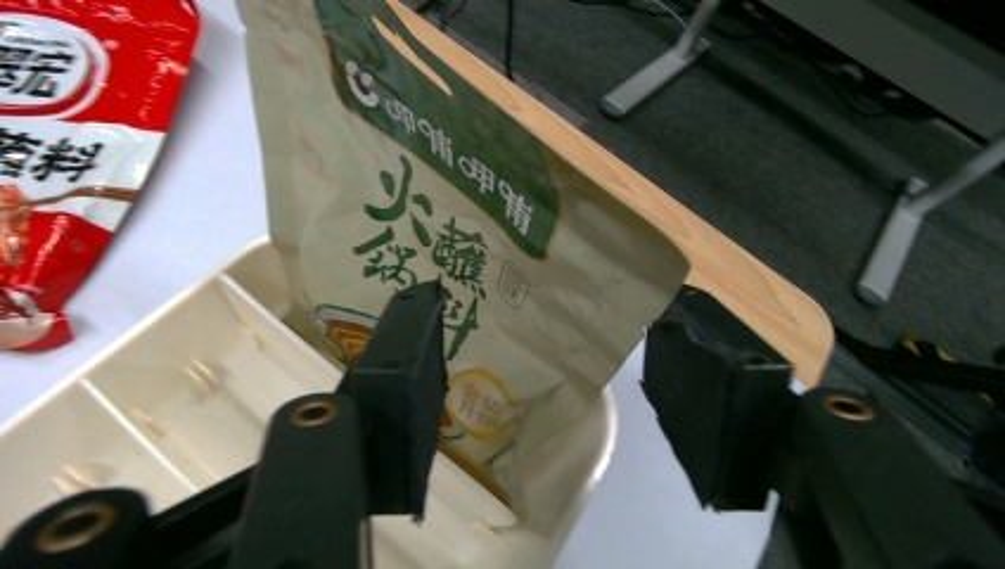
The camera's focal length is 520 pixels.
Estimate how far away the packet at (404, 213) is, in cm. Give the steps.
Real span ~ 12.8 cm
Opposite edges: (251, 88), (607, 379)
Apparent span = sqrt((607 - 251)**2 + (379 - 88)**2) = 460 px
Depth = focal length * real span / apparent span = 520 * 12.8 / 460 = 14.5 cm
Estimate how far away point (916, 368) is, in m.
1.078
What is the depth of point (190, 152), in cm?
26.7
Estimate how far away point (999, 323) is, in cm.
128.4
